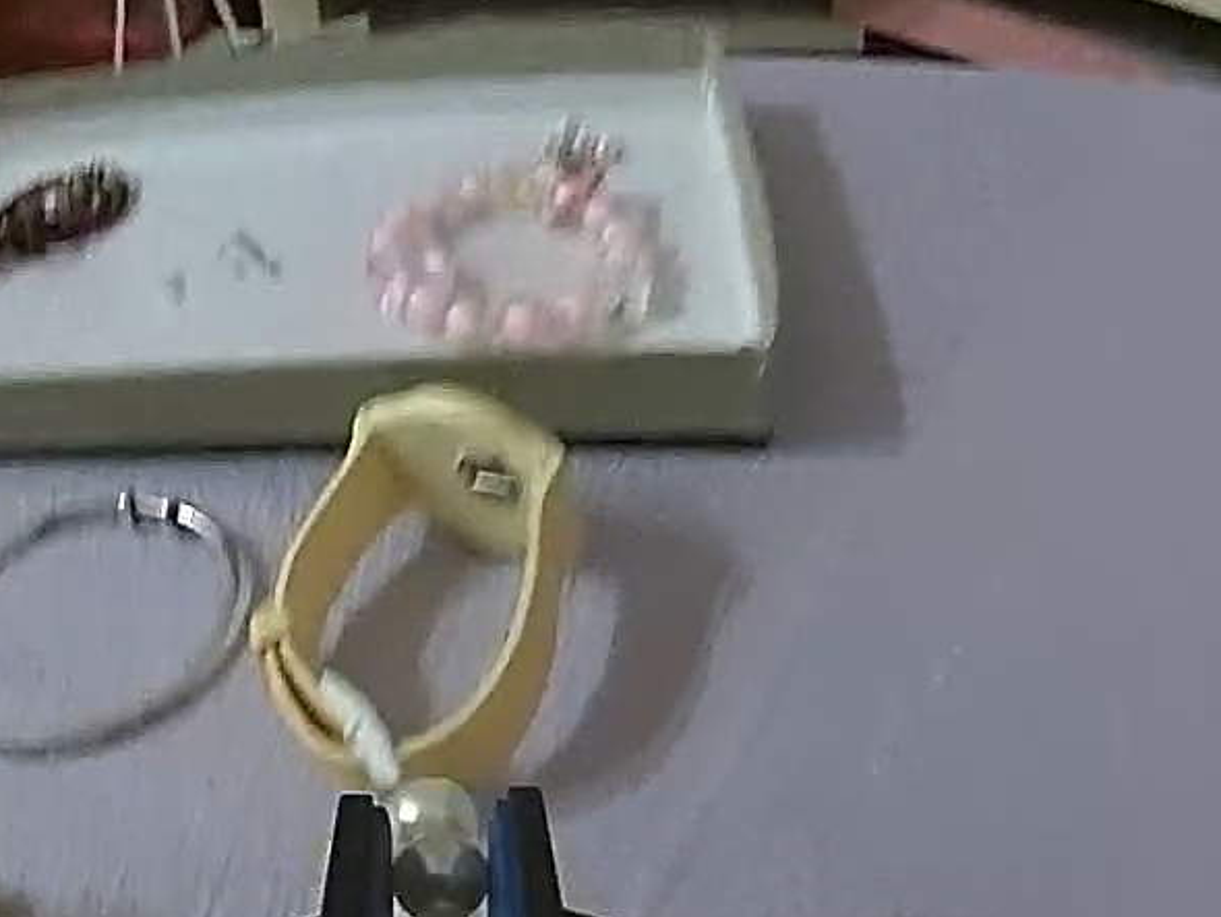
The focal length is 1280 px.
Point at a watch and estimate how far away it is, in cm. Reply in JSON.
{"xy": [437, 452], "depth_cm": 24.6}
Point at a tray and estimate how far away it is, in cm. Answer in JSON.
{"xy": [218, 321], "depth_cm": 34.3}
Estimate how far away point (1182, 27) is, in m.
0.614
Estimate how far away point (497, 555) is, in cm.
26.5
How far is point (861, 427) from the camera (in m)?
0.284
